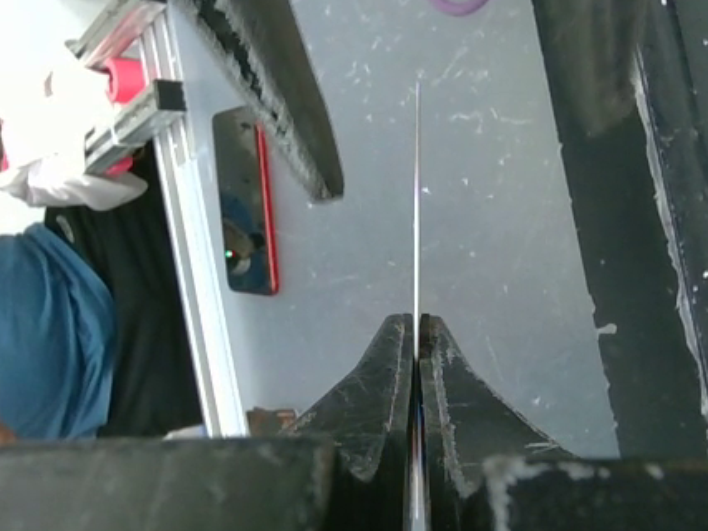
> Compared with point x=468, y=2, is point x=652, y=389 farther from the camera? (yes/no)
no
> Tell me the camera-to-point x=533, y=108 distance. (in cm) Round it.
33 cm
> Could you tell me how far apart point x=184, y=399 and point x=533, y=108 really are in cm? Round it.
86 cm
